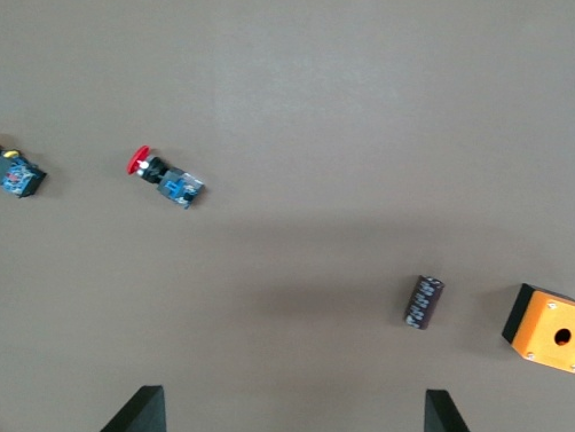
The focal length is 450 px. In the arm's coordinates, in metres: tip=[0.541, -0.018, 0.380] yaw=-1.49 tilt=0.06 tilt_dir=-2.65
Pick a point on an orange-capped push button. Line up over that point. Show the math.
Orange-capped push button: pixel (550, 328)
Where the gripper would land: (307, 233)
Error right in the image ≈ 0.277 m
Error up in the image ≈ -0.107 m
Image right, in the arm's axes = (cos(yaw), sin(yaw)) = (cos(-1.49), sin(-1.49)) = (0.081, -0.997)
Image up, in the arm's axes = (-sin(yaw), cos(yaw)) = (0.997, 0.081)
Move = error right × image right + error up × image up = 0.277 × (0.081, -0.997) + (-0.107) × (0.997, 0.081) = (-0.084, -0.285) m
Target = tip + move = (0.541, -0.018) + (-0.084, -0.285) = (0.457, -0.303) m
Length of the move = √((-0.084)² + (-0.285)²) = 0.297 m
Lined up before the move (within 0.02 m)? 0.297 ≥ 0.02, so no
